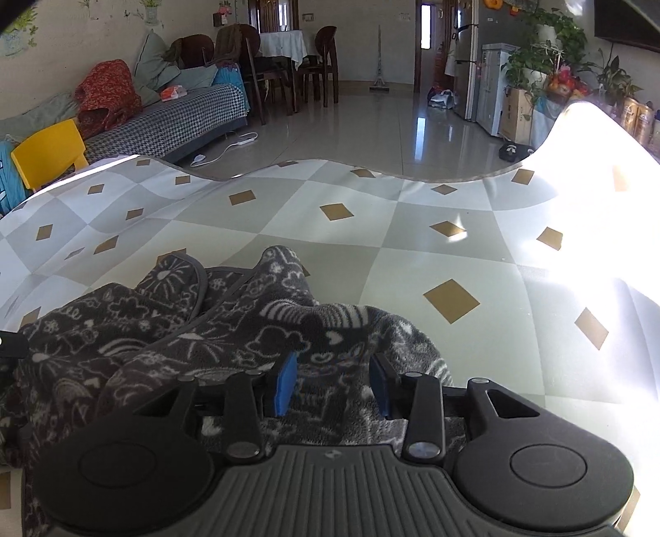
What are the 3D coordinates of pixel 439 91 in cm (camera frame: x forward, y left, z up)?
(271.1, -117.6, 213.0)

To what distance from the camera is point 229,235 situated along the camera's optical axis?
1.378 feet

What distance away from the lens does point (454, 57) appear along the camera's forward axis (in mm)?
2295

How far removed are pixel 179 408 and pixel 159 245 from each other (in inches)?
16.18

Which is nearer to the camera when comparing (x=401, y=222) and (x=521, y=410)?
(x=521, y=410)

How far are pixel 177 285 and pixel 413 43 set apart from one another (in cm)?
481.7

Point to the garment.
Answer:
(214, 331)

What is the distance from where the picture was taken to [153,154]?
113.5 cm

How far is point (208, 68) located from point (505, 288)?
220.7cm

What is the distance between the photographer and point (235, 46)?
1.564 metres

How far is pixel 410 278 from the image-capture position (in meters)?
0.309

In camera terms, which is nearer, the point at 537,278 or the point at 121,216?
the point at 537,278

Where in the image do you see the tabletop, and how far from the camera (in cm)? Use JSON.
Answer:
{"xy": [454, 256], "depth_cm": 35.2}

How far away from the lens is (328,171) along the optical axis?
1.961 ft

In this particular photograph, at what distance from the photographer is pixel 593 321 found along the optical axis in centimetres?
24.6

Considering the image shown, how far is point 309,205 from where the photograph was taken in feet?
1.583

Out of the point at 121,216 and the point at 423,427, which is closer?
the point at 423,427

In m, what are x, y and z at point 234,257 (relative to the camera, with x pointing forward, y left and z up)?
(0.367, 0.121, 0.036)

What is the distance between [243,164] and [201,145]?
1.199ft
